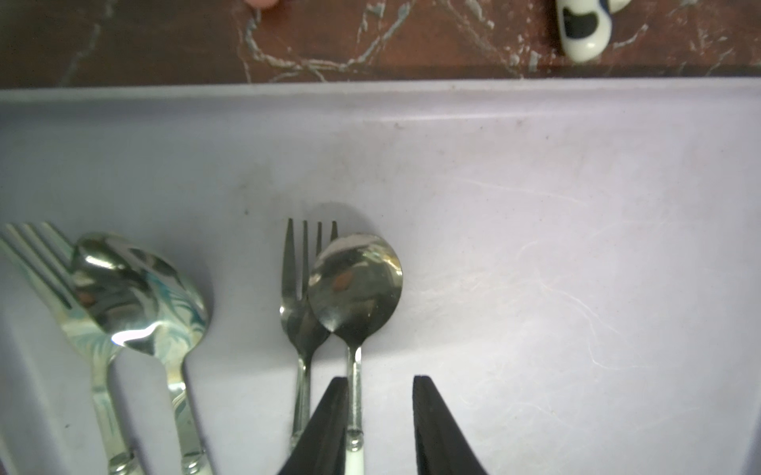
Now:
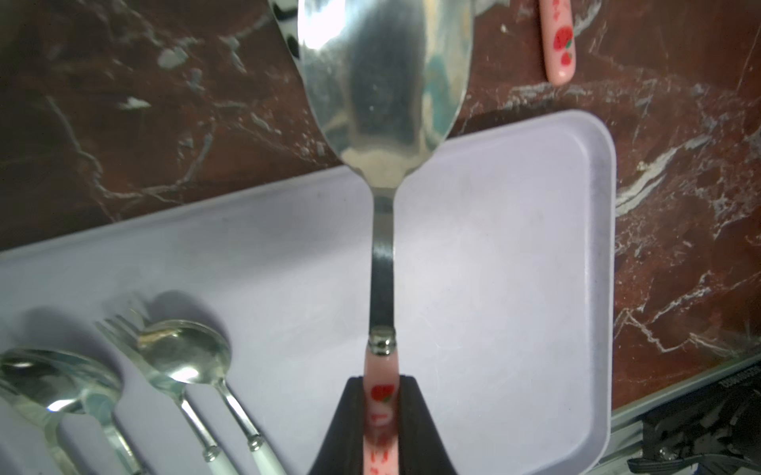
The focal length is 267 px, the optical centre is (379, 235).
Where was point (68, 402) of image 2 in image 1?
[141, 333]
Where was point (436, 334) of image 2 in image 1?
[596, 345]
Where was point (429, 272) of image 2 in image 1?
[613, 260]
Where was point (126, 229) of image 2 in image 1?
[282, 102]
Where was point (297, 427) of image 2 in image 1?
[399, 431]
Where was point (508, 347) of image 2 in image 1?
[671, 381]
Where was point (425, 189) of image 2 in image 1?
[643, 147]
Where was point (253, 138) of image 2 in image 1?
[459, 25]
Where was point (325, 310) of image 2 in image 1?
[479, 281]
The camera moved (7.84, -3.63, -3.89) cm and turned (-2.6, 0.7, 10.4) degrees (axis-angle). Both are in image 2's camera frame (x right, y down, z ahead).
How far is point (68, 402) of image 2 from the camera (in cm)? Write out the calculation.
In image 1: (141, 333)
Lens distortion: small, but non-square pixels can throw off triangulation
Depth ≈ 13.3 cm
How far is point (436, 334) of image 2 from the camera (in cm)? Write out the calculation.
In image 1: (596, 345)
Lens distortion: small
Corrected for the turn = (596, 345) rotated by (2.6, -0.7, -10.4) degrees = (602, 291)
Shift in x = 602 - 436 = 166 px
Pixels from centre = 602 - 379 = 223 px
Depth = (focal length × move right - pixels from centre × move ahead) / shift = (267 × 7.84 - 223 × (-3.89)) / 166 = (2093.28 - (-867.47)) / 166 = 2960.75 / 166 = 17.8 cm
